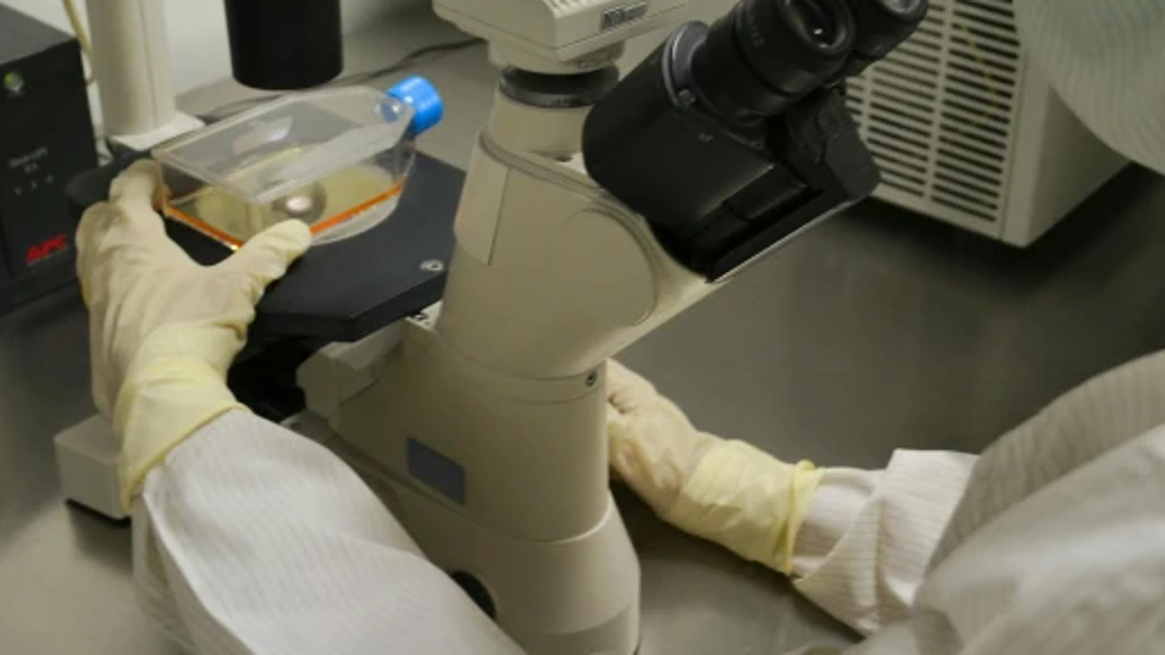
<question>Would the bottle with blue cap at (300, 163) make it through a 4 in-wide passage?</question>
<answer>yes</answer>
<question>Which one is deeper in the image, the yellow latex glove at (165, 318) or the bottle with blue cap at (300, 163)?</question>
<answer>bottle with blue cap</answer>
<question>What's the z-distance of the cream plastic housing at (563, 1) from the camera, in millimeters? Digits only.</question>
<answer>824</answer>
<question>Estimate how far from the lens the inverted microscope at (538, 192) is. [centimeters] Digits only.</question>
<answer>85.2</answer>
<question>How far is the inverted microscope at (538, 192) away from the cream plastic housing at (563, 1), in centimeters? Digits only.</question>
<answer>9.0</answer>
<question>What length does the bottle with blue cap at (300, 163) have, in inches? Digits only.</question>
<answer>6.6</answer>
